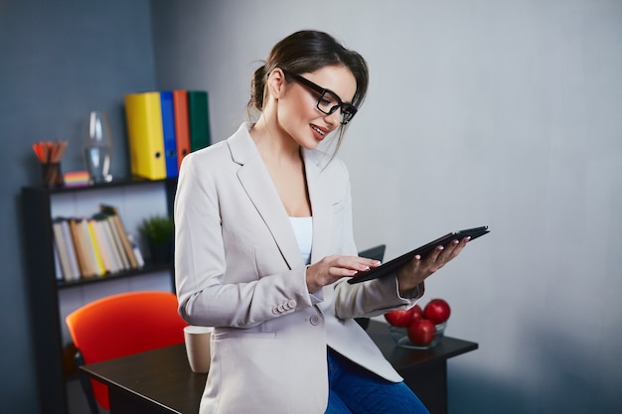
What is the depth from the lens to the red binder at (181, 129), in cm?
352.7
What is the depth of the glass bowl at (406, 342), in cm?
218.8
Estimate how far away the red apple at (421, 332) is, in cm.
212.5
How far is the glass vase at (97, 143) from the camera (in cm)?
350.2
